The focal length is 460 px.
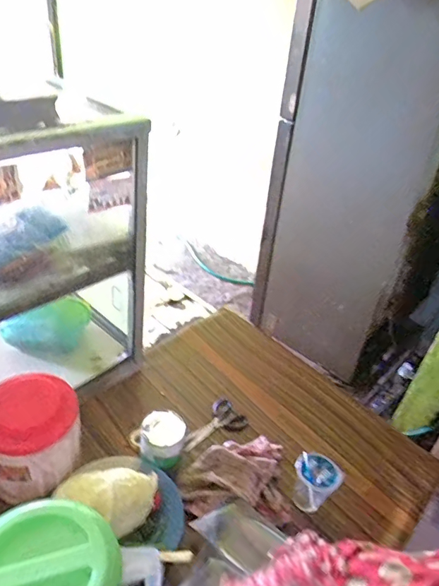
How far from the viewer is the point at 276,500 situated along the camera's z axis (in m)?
0.781

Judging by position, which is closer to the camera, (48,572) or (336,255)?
(48,572)

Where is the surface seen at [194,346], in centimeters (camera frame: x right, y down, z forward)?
(-6.0, 12.7, 108.5)

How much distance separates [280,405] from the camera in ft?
3.170

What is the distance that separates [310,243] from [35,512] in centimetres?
138.5

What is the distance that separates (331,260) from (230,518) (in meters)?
1.137

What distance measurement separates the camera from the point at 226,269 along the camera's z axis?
2791 mm

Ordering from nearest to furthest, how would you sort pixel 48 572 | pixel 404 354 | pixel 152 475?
1. pixel 48 572
2. pixel 152 475
3. pixel 404 354

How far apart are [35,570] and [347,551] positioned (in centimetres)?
30.0

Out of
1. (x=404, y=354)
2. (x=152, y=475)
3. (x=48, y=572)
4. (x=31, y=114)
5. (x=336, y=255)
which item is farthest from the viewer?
(x=404, y=354)

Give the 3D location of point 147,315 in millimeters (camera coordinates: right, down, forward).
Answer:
(-185, 59, 1167)

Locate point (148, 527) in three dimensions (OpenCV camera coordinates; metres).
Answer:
(-0.111, 0.368, 0.713)

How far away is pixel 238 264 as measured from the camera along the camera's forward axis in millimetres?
2794

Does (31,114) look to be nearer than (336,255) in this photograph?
Yes

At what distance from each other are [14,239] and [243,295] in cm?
184.6

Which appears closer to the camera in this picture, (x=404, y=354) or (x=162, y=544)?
(x=162, y=544)

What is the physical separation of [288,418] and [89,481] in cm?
42.4

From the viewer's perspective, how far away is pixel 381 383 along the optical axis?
209.8 centimetres

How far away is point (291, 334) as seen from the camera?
7.001ft

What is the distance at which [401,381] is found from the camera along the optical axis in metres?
2.117

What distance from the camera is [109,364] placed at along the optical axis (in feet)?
3.149

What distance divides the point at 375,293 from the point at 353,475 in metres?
0.931

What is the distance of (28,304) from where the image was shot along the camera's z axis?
2.380 feet
